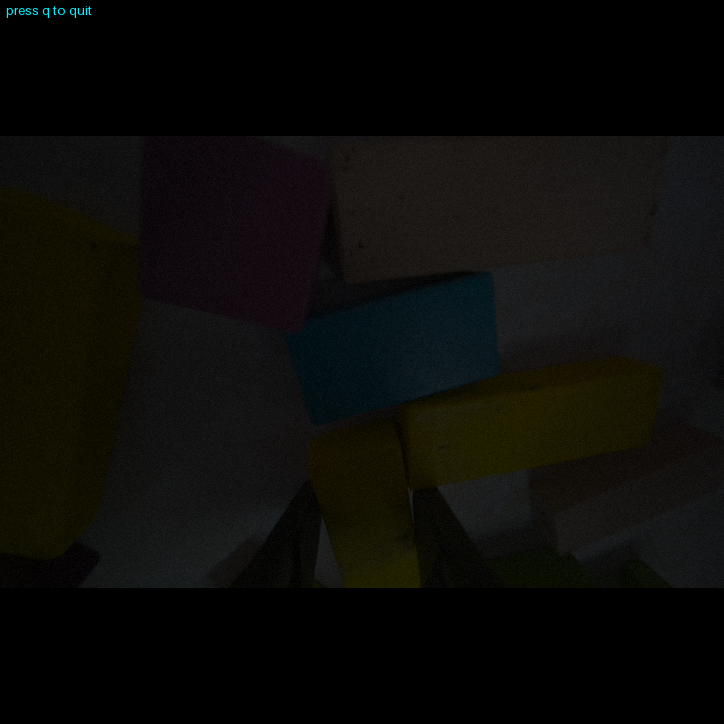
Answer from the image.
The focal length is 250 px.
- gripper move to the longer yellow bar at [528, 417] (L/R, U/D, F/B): 55 mm right, 31 mm up, 5 mm forward
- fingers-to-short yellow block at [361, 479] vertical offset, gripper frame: 19 mm up
